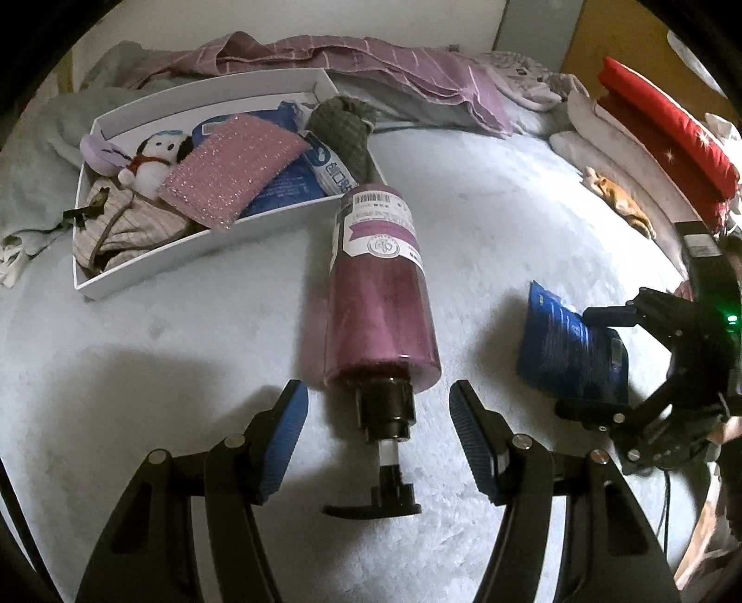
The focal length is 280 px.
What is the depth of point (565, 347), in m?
0.175
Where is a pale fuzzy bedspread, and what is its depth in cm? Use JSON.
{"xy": [171, 363], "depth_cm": 13.2}
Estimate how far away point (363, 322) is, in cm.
12.3
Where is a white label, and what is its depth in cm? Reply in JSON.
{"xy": [377, 227], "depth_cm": 15.3}
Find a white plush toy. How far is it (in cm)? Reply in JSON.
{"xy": [168, 147], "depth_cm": 15.9}
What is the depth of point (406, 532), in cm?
10.7
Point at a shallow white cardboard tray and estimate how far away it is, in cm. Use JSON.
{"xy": [181, 107], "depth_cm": 18.8}
